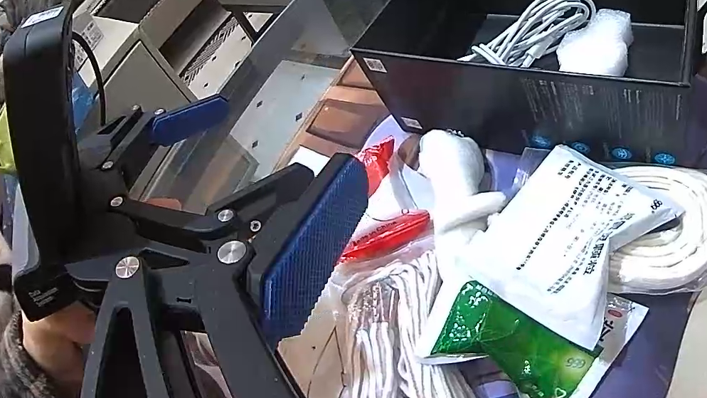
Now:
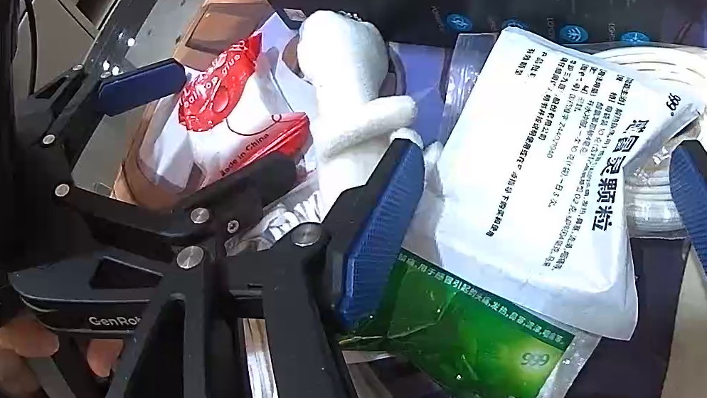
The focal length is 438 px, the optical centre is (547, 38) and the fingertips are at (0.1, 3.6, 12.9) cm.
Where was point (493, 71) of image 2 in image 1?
[542, 172]
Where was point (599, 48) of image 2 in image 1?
[627, 165]
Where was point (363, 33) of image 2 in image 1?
[467, 146]
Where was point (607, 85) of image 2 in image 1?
[615, 189]
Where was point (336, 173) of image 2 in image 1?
[448, 242]
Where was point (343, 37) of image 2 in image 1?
[454, 150]
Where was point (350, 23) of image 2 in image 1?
[457, 140]
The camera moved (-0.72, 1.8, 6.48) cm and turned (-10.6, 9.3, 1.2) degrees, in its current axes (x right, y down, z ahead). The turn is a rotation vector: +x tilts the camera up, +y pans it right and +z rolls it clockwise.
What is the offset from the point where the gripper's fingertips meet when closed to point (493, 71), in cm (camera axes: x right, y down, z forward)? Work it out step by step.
Match in image 1: (542, 172)
Lens distortion: too large to triangulate
Depth by eye ≈ 13.2 cm
Right of the camera = (x - centre x) · depth / focal length = (493 - 547) · 13.2 / 438 = -1.6 cm
Down from the camera = (y - centre y) · depth / focal length = (71 - 38) · 13.2 / 438 = 1.0 cm
From the fingertips = (right, down, depth) - fingertips = (-1.6, 1.0, 13.2) - (0.1, 3.6, 12.9) = (-1.7, -2.6, 0.3) cm
Between the fingers? no
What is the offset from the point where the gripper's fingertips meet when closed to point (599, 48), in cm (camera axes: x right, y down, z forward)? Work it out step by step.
Match in image 1: (627, 165)
Lens distortion: too large to triangulate
Depth by eye ≈ 15.2 cm
Right of the camera = (x - centre x) · depth / focal length = (599 - 547) · 15.2 / 438 = 1.8 cm
Down from the camera = (y - centre y) · depth / focal length = (48 - 38) · 15.2 / 438 = 0.3 cm
From the fingertips = (right, down, depth) - fingertips = (1.8, 0.3, 15.2) - (0.1, 3.6, 12.9) = (1.7, -3.3, 2.3) cm
Between the fingers? no
